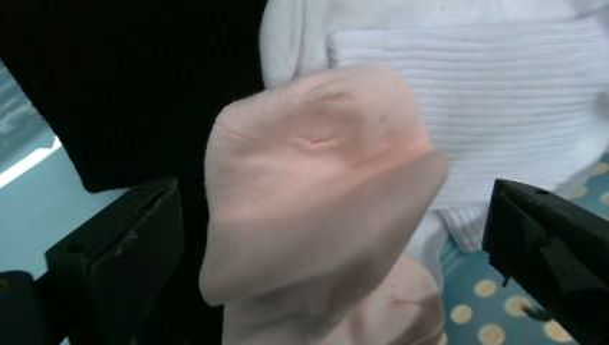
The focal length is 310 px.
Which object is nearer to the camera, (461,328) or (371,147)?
(371,147)

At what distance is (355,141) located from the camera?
104 millimetres

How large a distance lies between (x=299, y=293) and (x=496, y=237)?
0.195ft

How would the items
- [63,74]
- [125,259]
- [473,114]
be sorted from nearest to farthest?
[125,259], [63,74], [473,114]

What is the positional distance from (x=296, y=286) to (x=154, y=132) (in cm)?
6.7

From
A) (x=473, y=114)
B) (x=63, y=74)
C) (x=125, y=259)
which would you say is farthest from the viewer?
(x=473, y=114)

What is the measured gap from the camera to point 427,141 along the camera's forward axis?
0.351 ft

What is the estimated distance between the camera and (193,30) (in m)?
0.10

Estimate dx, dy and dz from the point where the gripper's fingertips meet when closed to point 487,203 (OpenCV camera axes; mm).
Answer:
(69, 6, 20)

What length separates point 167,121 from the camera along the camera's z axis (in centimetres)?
10.1

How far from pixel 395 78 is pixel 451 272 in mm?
101

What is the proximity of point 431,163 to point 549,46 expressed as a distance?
66 mm

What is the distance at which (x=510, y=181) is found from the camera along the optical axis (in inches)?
3.31

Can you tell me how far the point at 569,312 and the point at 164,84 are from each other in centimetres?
11.8

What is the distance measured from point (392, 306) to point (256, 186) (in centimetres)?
7.2

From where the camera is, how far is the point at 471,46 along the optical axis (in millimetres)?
109

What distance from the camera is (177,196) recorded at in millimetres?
84

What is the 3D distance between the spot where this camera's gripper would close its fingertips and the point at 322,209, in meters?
0.02

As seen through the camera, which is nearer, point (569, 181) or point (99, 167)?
point (99, 167)

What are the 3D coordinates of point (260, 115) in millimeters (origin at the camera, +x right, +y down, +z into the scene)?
(-13, -17, 91)

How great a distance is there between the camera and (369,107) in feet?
0.31

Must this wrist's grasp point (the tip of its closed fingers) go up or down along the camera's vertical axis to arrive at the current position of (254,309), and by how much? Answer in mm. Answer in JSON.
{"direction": "down", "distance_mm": 39}

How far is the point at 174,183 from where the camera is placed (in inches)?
3.31

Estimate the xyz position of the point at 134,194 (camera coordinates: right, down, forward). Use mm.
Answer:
(-43, 5, 77)

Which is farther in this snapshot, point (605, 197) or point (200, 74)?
point (605, 197)

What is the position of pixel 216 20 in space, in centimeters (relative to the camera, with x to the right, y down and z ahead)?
(-2.8, -4.8, 9.9)

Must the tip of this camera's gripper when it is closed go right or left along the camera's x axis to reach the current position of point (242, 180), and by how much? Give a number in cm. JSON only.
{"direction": "left", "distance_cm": 3.0}
